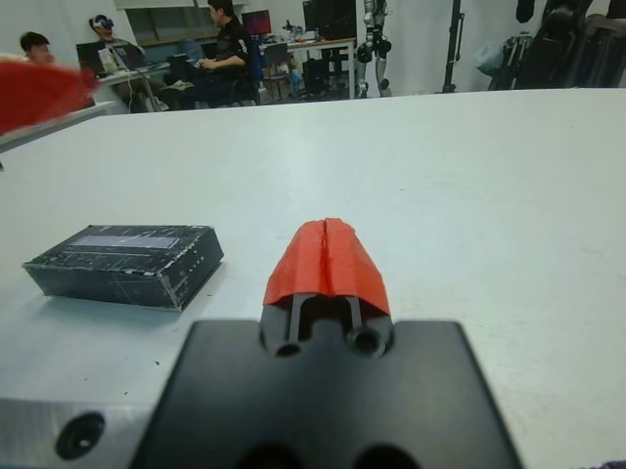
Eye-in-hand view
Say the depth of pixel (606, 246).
Estimated at 18.0 cm.
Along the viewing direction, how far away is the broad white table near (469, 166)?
I'd say 29.3 cm.
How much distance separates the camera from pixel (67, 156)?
Roughly 48.0 cm.
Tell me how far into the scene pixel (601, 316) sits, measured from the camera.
The depth is 14.2 cm.
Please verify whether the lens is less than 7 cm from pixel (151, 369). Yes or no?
no
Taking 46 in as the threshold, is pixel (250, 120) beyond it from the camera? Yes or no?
no
